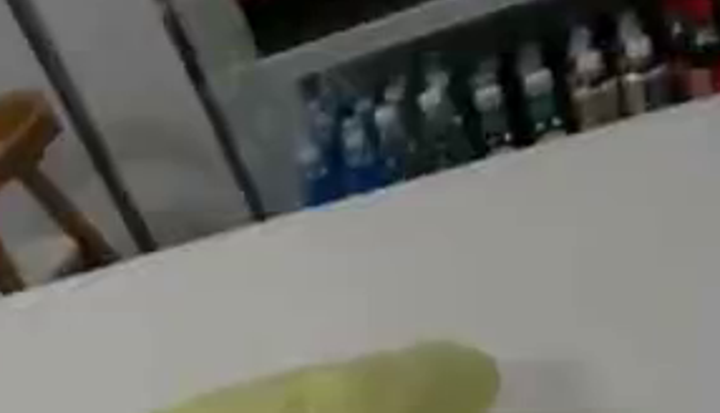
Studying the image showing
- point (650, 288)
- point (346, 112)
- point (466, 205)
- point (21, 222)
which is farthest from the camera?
point (21, 222)

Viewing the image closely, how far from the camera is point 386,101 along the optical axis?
135.5 cm

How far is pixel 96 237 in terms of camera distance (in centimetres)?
163.5

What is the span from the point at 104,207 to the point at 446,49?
1.094 metres

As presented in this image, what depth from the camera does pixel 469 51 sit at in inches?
55.84

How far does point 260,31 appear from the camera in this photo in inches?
51.44

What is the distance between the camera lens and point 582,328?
33.2cm

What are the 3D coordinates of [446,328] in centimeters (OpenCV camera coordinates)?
(3.8, 5.4, 36.7)

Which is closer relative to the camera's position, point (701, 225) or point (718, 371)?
point (718, 371)

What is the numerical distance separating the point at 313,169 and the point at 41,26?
951 millimetres

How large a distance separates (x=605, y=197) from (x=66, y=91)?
5.904 feet

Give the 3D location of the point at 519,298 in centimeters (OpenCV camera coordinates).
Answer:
(7.0, 4.1, 36.7)

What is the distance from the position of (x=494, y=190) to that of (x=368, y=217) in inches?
2.99

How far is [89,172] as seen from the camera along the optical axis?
2101 millimetres

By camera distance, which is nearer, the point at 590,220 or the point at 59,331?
the point at 590,220

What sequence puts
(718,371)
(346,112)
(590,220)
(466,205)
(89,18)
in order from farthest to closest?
1. (89,18)
2. (346,112)
3. (466,205)
4. (590,220)
5. (718,371)

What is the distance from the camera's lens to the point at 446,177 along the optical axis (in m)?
0.507

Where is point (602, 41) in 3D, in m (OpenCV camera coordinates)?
(0.358, -0.239, 1.281)

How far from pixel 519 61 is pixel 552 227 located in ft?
3.185

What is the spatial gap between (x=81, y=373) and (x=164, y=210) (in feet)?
5.601

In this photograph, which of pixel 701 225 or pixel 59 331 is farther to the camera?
pixel 59 331

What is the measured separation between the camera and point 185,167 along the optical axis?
6.749ft

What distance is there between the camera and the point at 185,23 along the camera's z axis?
46.48 inches
